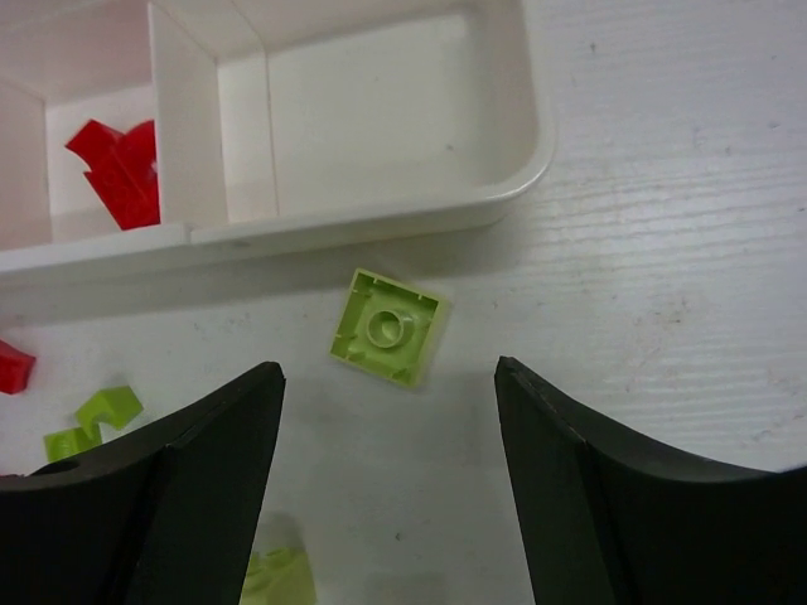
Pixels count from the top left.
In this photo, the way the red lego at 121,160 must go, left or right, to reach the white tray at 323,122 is right.
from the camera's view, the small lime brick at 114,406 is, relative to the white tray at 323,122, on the left.
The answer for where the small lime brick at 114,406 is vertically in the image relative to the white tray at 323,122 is down.
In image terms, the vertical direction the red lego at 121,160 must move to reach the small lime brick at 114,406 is down.
